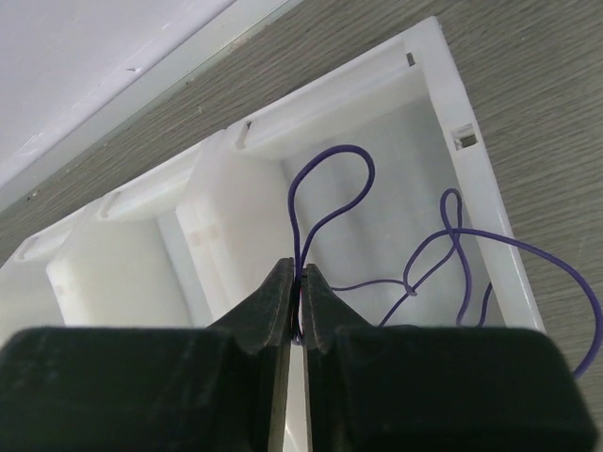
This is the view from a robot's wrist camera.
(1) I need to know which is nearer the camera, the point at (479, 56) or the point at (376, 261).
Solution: the point at (479, 56)
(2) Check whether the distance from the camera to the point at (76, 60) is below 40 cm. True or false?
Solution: true
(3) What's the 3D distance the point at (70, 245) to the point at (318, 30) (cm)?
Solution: 20.3 cm
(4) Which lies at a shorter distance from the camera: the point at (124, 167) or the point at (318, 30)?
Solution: the point at (318, 30)
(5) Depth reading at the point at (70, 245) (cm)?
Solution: 23.2 cm
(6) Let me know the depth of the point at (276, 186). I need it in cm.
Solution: 21.3 cm
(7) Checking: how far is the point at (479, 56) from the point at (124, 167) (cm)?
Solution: 26.5 cm
